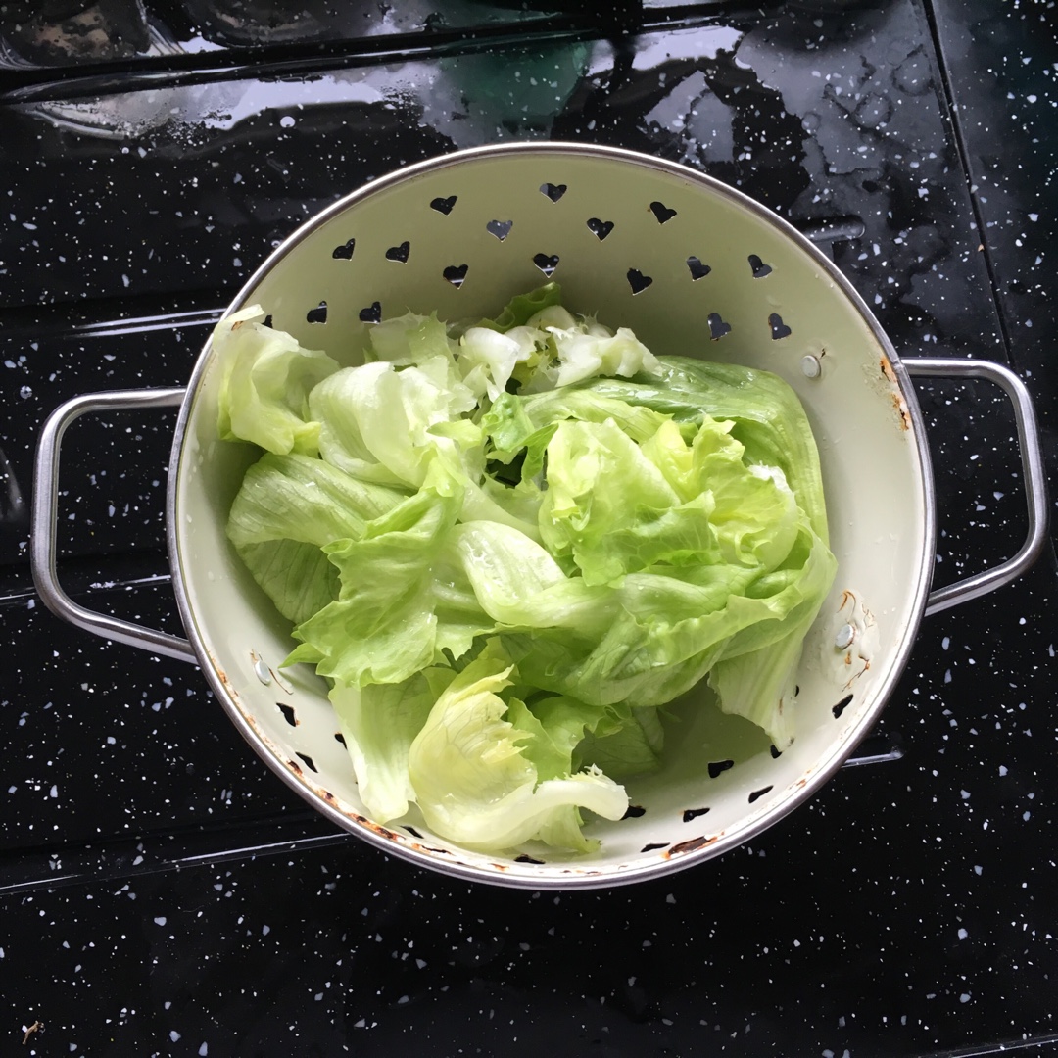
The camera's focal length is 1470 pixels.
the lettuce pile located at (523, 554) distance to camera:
46.6 centimetres.
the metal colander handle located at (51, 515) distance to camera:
45.6 centimetres.
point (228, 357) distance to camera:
45.6 centimetres.
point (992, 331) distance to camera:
57.9 centimetres.
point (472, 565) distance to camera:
46.4 centimetres.
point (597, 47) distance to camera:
58.0 centimetres.
